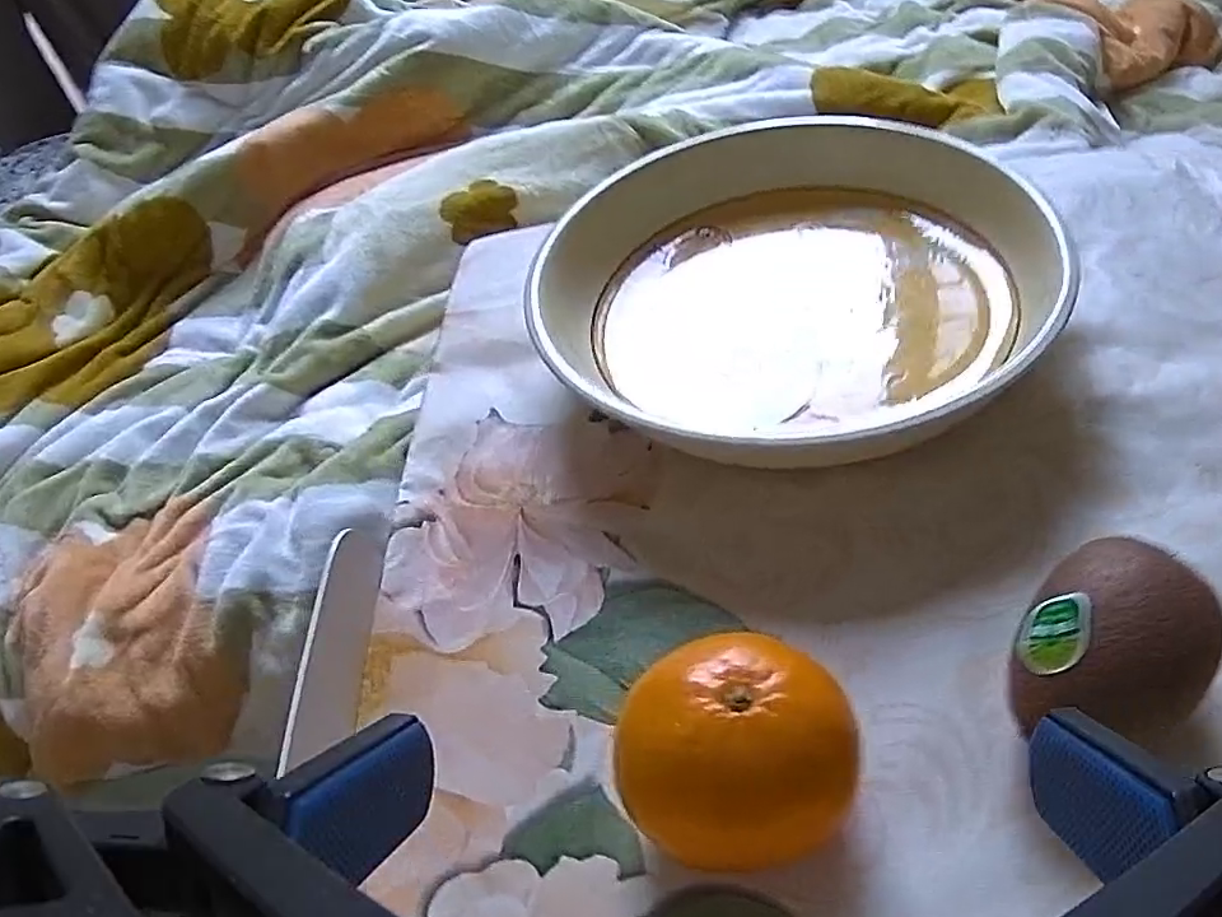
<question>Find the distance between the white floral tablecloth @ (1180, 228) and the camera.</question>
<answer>Maybe 36.4cm.</answer>
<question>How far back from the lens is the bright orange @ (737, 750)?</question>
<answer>It's about 19.7cm away.</answer>
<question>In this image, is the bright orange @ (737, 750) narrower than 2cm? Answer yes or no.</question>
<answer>No.</answer>
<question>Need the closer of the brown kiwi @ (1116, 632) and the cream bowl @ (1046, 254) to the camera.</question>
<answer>It looks like the brown kiwi is nearer.</answer>
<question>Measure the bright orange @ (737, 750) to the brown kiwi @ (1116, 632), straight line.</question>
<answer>Approximately 9.2cm.</answer>
